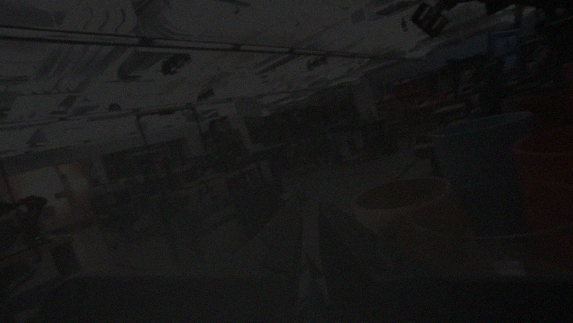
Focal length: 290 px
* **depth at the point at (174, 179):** 3.8 meters
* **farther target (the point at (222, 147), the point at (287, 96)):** the point at (287, 96)
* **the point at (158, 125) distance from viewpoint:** 5.4 meters
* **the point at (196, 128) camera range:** 5.5 meters
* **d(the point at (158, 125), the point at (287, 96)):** 2.5 meters
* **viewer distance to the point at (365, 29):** 5.7 meters
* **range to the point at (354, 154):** 6.2 meters
